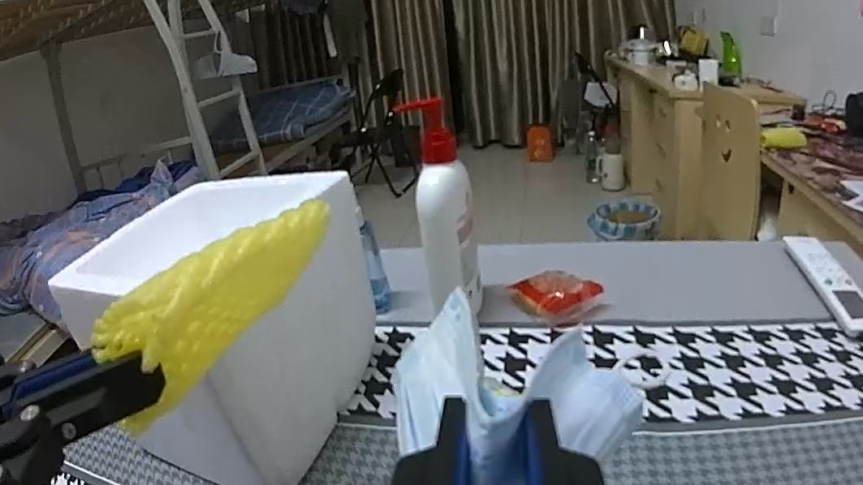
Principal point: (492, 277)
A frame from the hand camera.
Determine the 3D coordinates of the white pump bottle in the camera frame, defined as x right, y up, z backward, and express them in centimetres.
[-4.0, 5.2, -39.0]
What translation vector, in centimetres, points from the camera to the red packet? Axes: x right, y up, z backward.
[5.5, -0.8, -43.6]
With axes x right, y up, z backward, give the vector in centimetres that goes from the camera to the white remote.
[34.1, 0.1, -41.6]
